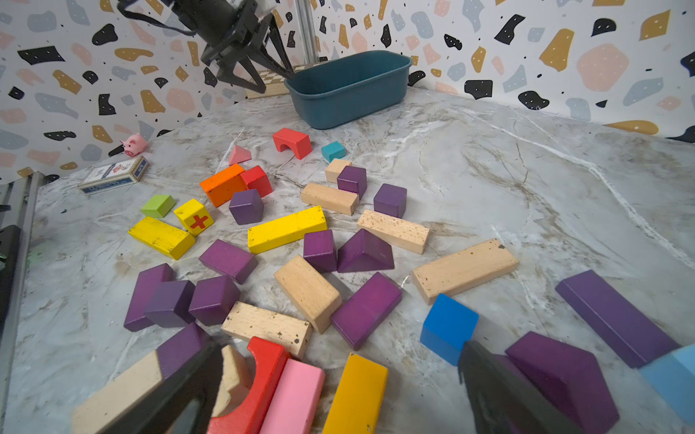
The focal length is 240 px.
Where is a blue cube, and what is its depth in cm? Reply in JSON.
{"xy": [449, 326], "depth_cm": 17.1}
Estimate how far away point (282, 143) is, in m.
0.410
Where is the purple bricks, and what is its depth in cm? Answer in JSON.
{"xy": [229, 259], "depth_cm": 26.1}
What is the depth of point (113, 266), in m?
0.296
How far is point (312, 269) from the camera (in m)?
0.220
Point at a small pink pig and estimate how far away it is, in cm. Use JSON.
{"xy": [134, 144], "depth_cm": 49.8}
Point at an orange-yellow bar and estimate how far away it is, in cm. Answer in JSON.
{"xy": [357, 394], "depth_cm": 16.3}
